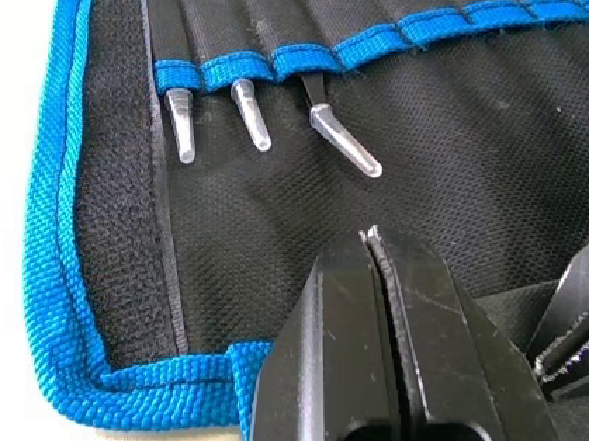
Query: In this picture, how far from the camera is point x=255, y=370? No need to be exact. Don't use digits.
Result: eight centimetres
Query: Tell me the distance between the camera and point x=184, y=18. No need to be exact. Don't use digits.
Result: fifteen centimetres
Query: What depth would a depth sensor at the camera report for point x=579, y=86? No need to be exact. Don't use digits.
Result: thirteen centimetres
Query: In this picture, how far from the camera is point x=96, y=238? No need to be exact. Don't use digits.
Result: eleven centimetres
Query: Could you estimate how far point x=108, y=141 is from the camera? No need to be exact. Don't use digits.
Result: twelve centimetres
Query: closest to cam between point x=456, y=226 and point x=167, y=86?
Result: point x=456, y=226
